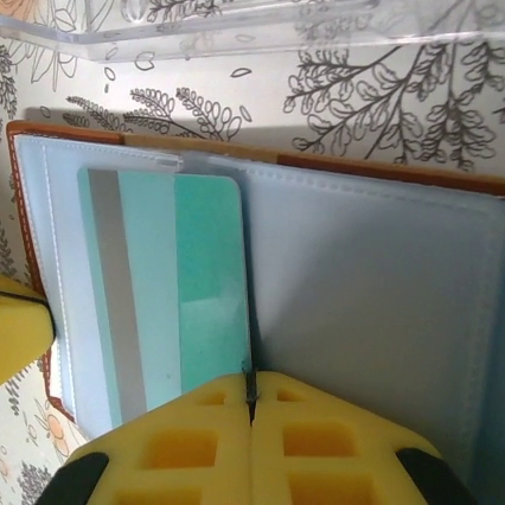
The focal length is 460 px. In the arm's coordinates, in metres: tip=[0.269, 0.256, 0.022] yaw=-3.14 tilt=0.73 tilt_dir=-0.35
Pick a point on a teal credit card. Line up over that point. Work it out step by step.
Teal credit card: at (177, 280)
Where the gripper would land: (280, 375)
Offset right in the picture ≈ -0.019 m
Offset up in the picture ≈ 0.021 m
Picture right, in the arm's axes = (cos(yaw), sin(yaw)) = (cos(-3.14), sin(-3.14)) = (-1.000, -0.002)
Picture up, in the arm's axes = (-sin(yaw), cos(yaw)) = (0.002, -1.000)
Move = offset right * picture right + offset up * picture up = -0.019 * (-1.000, -0.002) + 0.021 * (0.002, -1.000) = (0.019, -0.021) m
Goal = tip + move = (0.269, 0.256) + (0.019, -0.021) = (0.288, 0.235) m
Length of the move = sqrt(0.019^2 + (-0.021)^2) = 0.028 m
Lined up before moving (within 0.02 m)? 0.028 >= 0.02, so no
